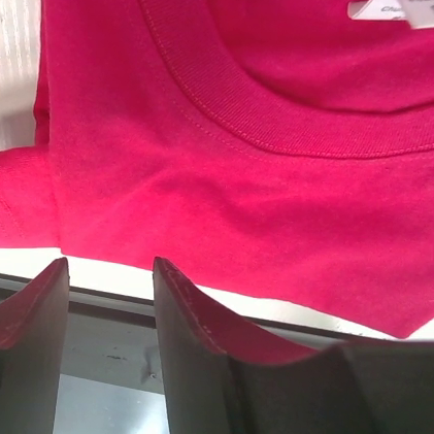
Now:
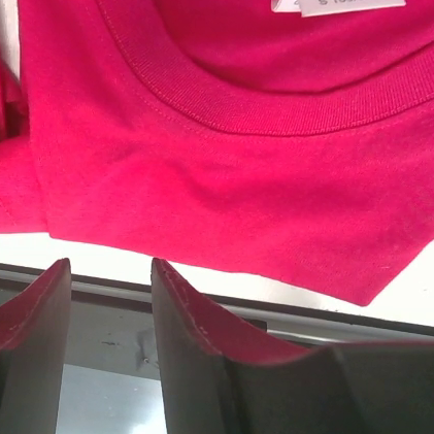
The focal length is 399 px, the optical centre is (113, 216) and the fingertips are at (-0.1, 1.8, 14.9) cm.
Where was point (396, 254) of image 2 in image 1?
out of view
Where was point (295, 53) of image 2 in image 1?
[367, 67]
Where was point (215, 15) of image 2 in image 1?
[279, 21]
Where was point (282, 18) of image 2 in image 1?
[360, 26]
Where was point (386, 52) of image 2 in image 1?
out of view
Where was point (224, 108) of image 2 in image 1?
[276, 126]
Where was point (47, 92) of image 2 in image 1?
[74, 101]
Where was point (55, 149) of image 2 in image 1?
[76, 163]
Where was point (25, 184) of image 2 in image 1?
[39, 196]
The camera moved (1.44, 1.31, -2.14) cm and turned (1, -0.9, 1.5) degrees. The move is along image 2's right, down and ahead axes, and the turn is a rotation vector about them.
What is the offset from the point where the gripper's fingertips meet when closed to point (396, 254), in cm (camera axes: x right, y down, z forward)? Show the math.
Match in image 1: out of view, so can't triangulate
Estimated depth: about 20.2 cm
Right of the camera: about 14.5 cm
Down from the camera: about 1.9 cm
Offset = (right, down, depth) - fingertips = (14.5, 1.9, 20.2) - (-0.1, 1.8, 14.9) = (14.6, 0.1, 5.3) cm
Between the fingers? no
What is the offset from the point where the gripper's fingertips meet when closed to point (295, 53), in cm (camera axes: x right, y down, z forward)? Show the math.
Match in image 1: (367, 67)
Lens distortion: small
Corrected for the turn = (367, 67) rotated by (-1, 0.9, -1.5) degrees = (370, 67)
Disparity in x = 370 - 295 = 75 px
Pixels from centre = 370 - 113 = 257 px
Depth = (focal length * move right - pixels from centre * move ahead) / disparity = (399 * 1.44 - 257 * (-2.14)) / 75 = (574.56 - (-549.98)) / 75 = 1124.54 / 75 = 15.0 cm
Right of the camera = (x - centre x) * depth / focal length = (295 - 113) * 15.0 / 399 = 6.8 cm
Down from the camera = (y - centre y) * depth / focal length = (53 - 216) * 15.0 / 399 = -6.1 cm
Offset = (right, down, depth) - fingertips = (6.8, -6.1, 15.0) - (-0.1, 1.8, 14.9) = (6.9, -7.9, 0.1) cm
Between the fingers? no
